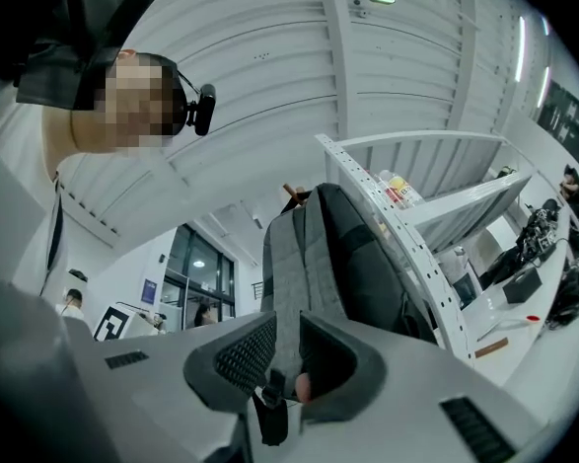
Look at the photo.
What's the range from the camera to the point at 293,130? -> Around 1.36 metres.
Tell me which of the point at 375,184 and the point at 243,311 is more distant from the lens. -> The point at 243,311.
Work out how much farther the point at 339,112 lies from the camera than the point at 378,186 does. -> Around 0.86 metres.
Determine the distance from the point at 293,130 to the point at 378,186. -> Around 1.36 metres.
What's the spatial distance between the point at 243,311 and the point at 269,142? -> Around 5.21 metres.
What's the range from the camera to the point at 212,139? -> Around 1.26 metres.
I'm checking: the point at 269,142 further than 0.9 metres from the camera? True or false? -> True.
